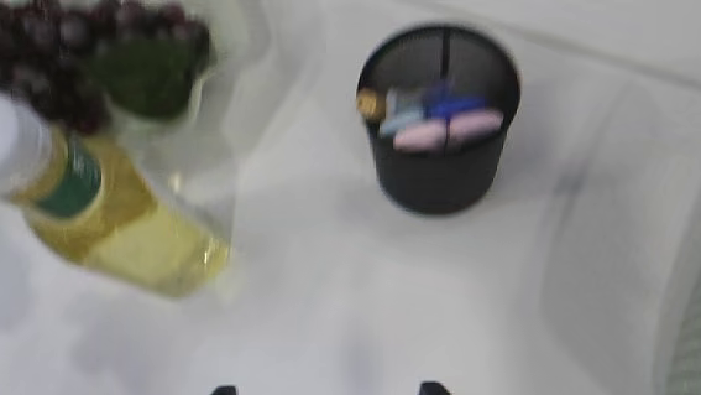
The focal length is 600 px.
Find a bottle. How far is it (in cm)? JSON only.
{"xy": [83, 197], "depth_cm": 27.3}
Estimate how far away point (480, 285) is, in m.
0.384
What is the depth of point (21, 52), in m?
0.413
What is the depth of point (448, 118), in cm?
29.5
